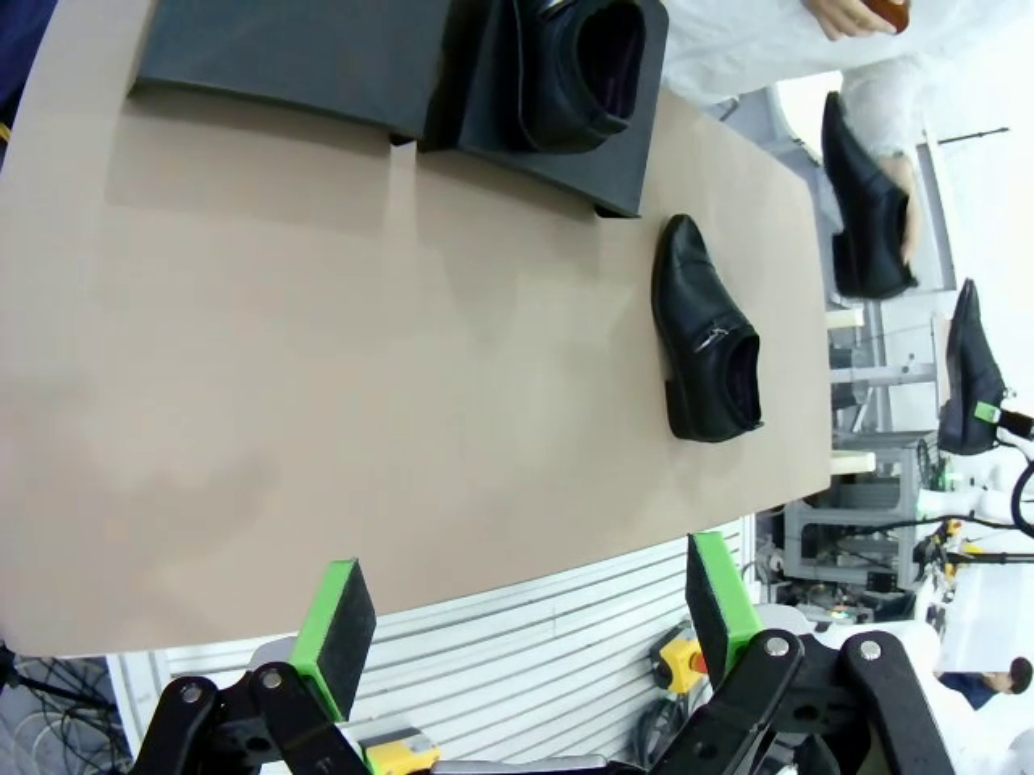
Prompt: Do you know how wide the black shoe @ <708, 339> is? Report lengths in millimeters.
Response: Approximately 102 millimeters.

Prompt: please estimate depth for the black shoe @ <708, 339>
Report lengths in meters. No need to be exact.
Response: The depth is 0.62 meters.

